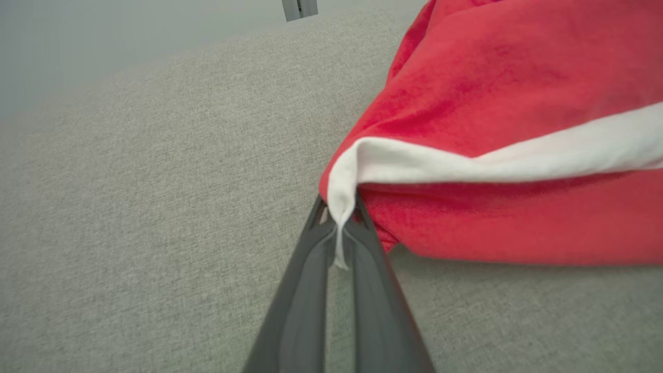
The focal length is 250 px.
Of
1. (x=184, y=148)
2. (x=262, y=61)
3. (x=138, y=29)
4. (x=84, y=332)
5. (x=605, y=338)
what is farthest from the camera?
(x=138, y=29)

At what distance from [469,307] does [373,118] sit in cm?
9.1

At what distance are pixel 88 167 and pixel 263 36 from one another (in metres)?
0.209

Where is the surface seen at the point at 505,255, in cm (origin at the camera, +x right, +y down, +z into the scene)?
(6.7, 3.0, 9.5)

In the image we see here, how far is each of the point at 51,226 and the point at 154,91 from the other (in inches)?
5.44

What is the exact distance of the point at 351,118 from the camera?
0.174m

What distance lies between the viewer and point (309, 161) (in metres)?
0.157

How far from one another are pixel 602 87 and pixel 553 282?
0.085m

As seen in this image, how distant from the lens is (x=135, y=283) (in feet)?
0.419

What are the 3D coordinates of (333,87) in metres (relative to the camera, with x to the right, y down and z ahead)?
(0.002, -0.070, 0.196)

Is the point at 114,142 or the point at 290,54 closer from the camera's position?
the point at 114,142

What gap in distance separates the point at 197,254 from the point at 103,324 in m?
0.054

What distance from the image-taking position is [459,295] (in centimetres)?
11.0

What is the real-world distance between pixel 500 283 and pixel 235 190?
14.4 cm

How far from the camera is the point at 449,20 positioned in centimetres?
10.7

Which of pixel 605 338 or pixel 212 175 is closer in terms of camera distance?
pixel 605 338

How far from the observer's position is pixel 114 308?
12.2 cm

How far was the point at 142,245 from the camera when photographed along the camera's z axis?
0.455 ft

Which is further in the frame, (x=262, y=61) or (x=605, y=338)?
(x=262, y=61)

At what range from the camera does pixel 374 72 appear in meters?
0.202

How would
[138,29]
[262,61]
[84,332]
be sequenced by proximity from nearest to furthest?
[84,332]
[262,61]
[138,29]

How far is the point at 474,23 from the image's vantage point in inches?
4.02

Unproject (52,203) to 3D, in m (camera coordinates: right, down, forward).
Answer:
(-0.194, 0.018, 0.167)
